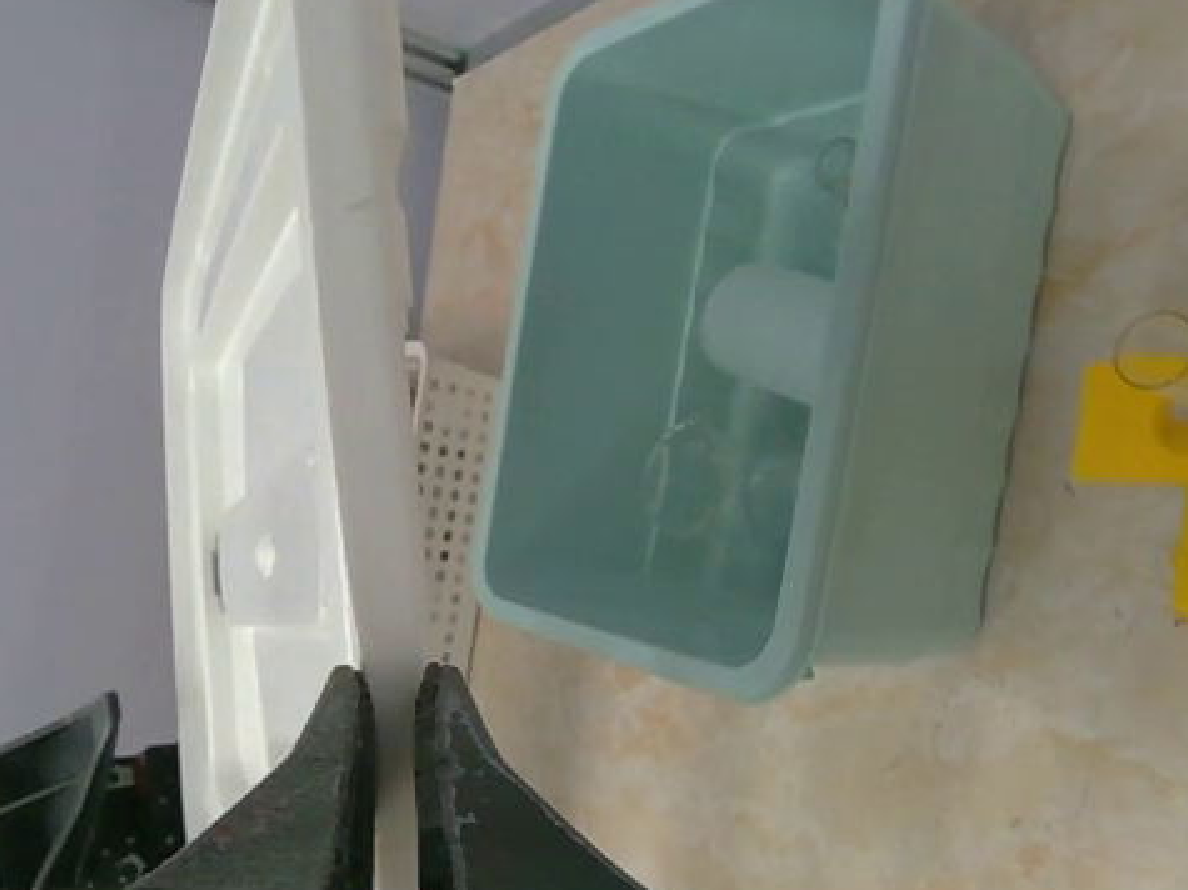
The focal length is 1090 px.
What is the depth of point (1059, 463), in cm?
44.7
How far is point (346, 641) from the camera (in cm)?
14.2
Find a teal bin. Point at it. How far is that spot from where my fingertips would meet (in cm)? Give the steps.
Where the fingertips would meet: pixel (407, 684), depth ≈ 14.9 cm
Teal bin: pixel (799, 158), depth ≈ 57.3 cm
Forward = object depth − fingertip depth = 57.3 − 14.9 = 42.4 cm
Right of the fingertips ≈ 19.7 cm
Down from the fingertips ≈ -22.1 cm
Distance = √(forward² + right² + down²) = √(42.4² + 19.7² + (-22.1)²) = 51.7 cm
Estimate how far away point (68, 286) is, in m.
0.843
